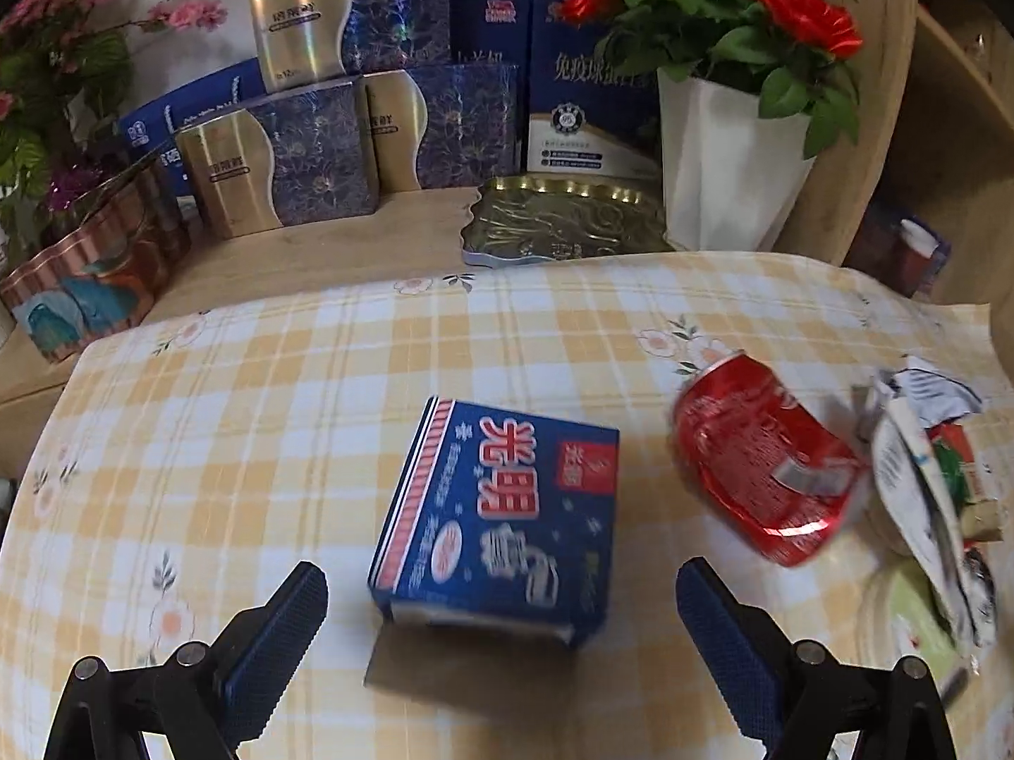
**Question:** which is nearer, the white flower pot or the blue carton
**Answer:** the blue carton

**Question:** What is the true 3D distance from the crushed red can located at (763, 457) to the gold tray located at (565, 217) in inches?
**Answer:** 14.1 inches

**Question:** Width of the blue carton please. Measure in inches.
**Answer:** 3.1 inches

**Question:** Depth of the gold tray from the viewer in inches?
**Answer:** 16.7 inches

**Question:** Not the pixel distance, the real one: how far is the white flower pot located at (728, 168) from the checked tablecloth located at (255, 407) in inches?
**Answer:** 16.2 inches

